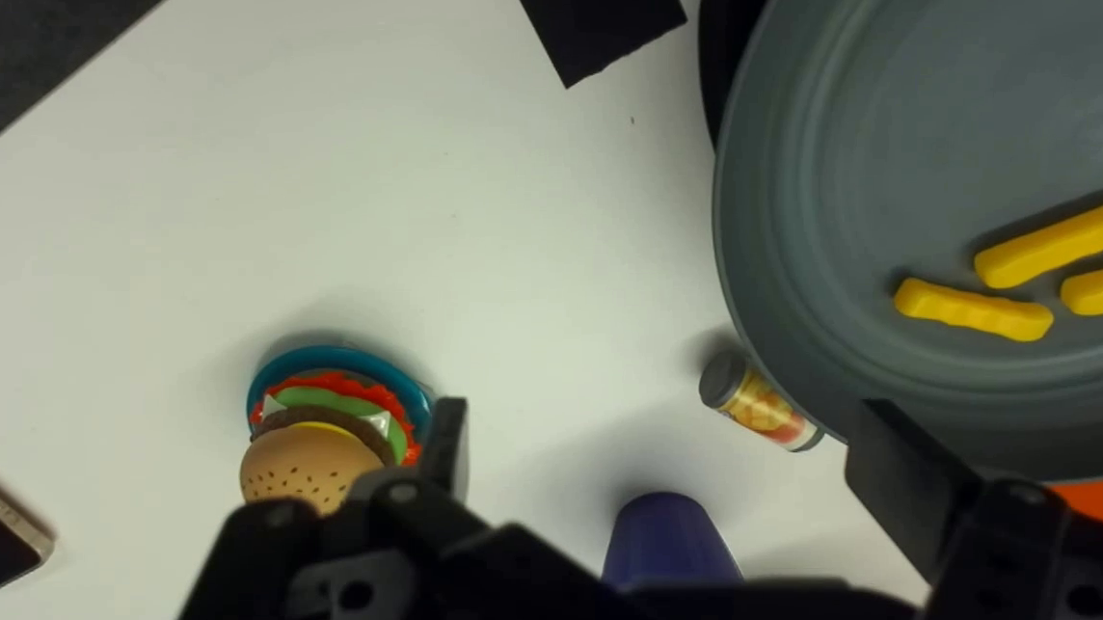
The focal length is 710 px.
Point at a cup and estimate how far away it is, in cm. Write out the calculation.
Pixel: (670, 538)
Endpoints: (609, 542), (721, 536)
Size in the image = √((721 − 609)² + (542 − 536)²) = 112 px
Actual size ≈ 5.3 cm
Distance = focal length × actual size / size in the image = 710 × 5.3 / 112 = 33.6 cm
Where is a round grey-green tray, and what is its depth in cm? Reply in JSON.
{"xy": [911, 127], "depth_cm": 23.1}
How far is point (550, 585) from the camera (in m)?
0.088
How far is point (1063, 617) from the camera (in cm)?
11.2
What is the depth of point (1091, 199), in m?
0.237
